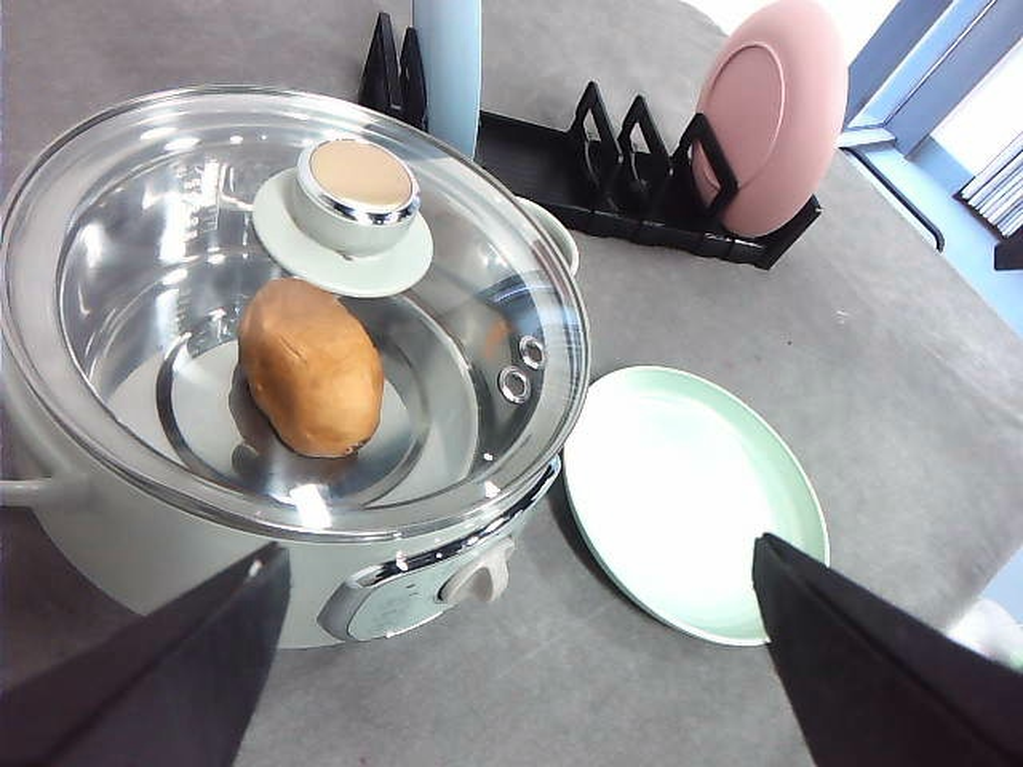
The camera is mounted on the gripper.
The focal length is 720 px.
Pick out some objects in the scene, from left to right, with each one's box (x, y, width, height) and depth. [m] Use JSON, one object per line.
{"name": "white electric cooking pot", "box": [0, 86, 590, 561], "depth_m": 0.334}
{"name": "black dish rack", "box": [358, 13, 464, 257], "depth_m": 0.665}
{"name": "light blue cylinder", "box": [412, 0, 69, 158], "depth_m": 0.446}
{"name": "light green plate", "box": [564, 368, 266, 278], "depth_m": 0.517}
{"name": "pink plate", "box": [694, 0, 153, 236], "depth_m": 0.598}

